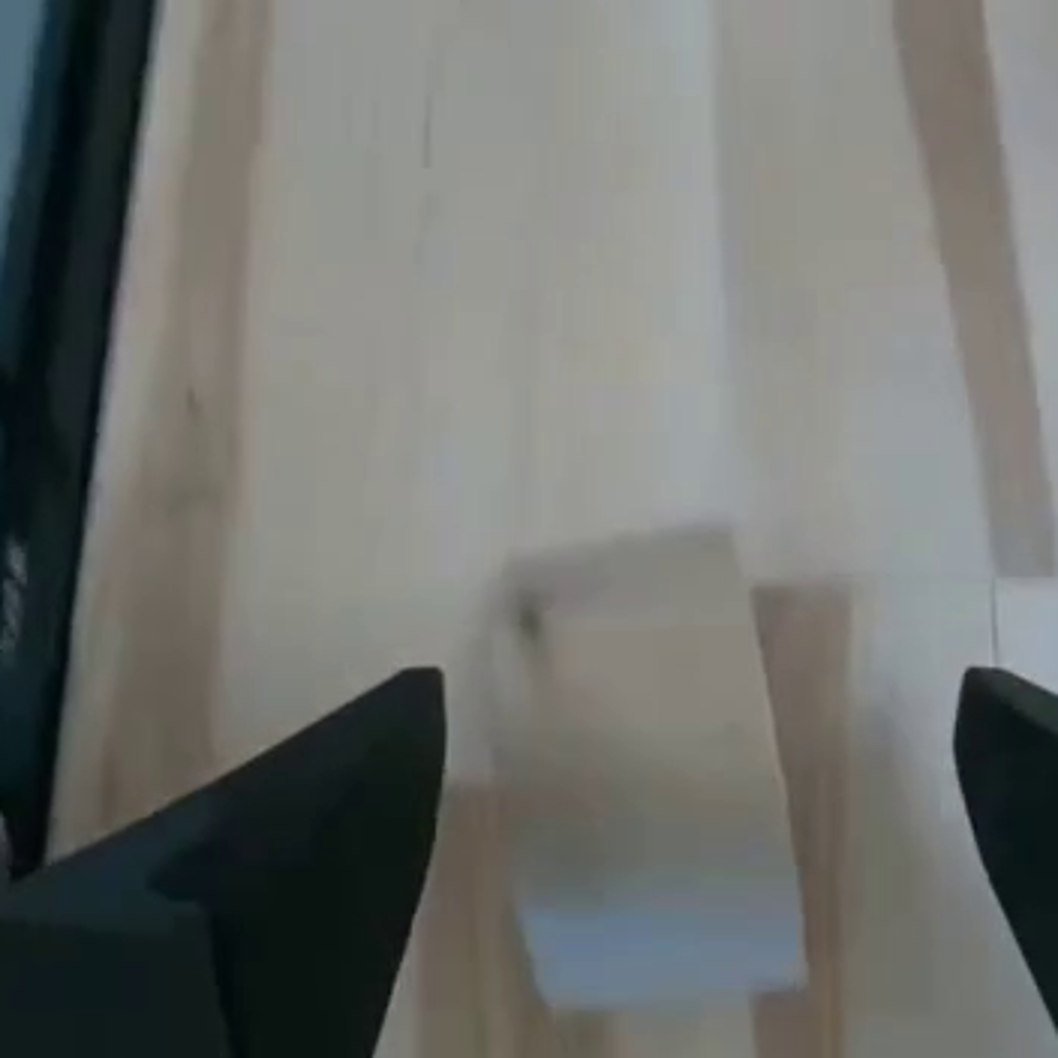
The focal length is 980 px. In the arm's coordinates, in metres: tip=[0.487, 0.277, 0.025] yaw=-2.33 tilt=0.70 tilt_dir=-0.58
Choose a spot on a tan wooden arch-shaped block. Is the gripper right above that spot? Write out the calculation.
Tan wooden arch-shaped block: at (650, 764)
Going straight down, the gripper lands at: (709, 715)
Error right in the image ~ -0.006 m
Error up in the image ~ -0.007 m
Image right, in the arm's axes = (cos(yaw), sin(yaw)) = (cos(-2.33), sin(-2.33)) = (-0.688, -0.725)
Image up, in the arm's axes = (-sin(yaw), cos(yaw)) = (0.725, -0.688)
Move = error right * image right + error up * image up = -0.006 * (-0.688, -0.725) + (-0.007) * (0.725, -0.688) = (-0.001, 0.009) m
Goal = tip + move = (0.487, 0.277) + (-0.001, 0.009) = (0.486, 0.286) m
Length of the move = sqrt((-0.001)**2 + 0.009**2) = 0.009 m
Lined up (within 0.02 m)? 0.009 < 0.02, so yes
